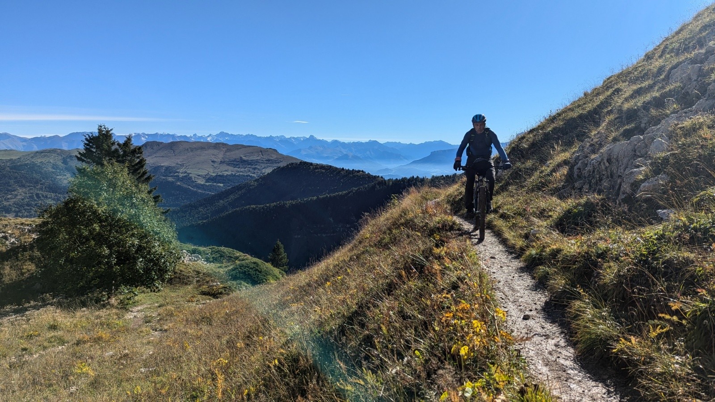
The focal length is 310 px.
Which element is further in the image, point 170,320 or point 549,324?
point 170,320

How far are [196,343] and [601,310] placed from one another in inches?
351

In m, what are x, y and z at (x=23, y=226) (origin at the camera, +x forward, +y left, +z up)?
(30.02, 32.75, -2.48)

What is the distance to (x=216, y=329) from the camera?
9.27m

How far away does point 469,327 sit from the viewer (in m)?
3.12

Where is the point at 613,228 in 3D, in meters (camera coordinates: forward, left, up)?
(5.46, -4.57, -0.49)

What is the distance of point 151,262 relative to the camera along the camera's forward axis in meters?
22.0

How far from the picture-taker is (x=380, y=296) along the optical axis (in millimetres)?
5035

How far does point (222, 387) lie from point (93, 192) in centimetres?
2101

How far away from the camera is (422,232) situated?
841 centimetres

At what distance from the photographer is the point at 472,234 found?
795cm

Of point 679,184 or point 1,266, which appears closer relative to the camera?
point 679,184

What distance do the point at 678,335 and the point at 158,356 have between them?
10.0 metres

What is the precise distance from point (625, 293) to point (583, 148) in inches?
332

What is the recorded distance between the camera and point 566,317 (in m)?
3.82

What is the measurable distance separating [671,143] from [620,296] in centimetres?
507

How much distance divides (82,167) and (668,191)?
31.8m

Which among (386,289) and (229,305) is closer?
(386,289)

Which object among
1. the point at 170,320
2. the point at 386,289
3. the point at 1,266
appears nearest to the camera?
the point at 386,289

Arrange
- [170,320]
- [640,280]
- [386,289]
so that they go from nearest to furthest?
1. [640,280]
2. [386,289]
3. [170,320]

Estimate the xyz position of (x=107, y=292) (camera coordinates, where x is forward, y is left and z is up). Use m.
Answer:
(18.73, 15.32, -5.60)

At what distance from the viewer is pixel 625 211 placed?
6.12 m

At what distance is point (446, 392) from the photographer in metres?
2.37
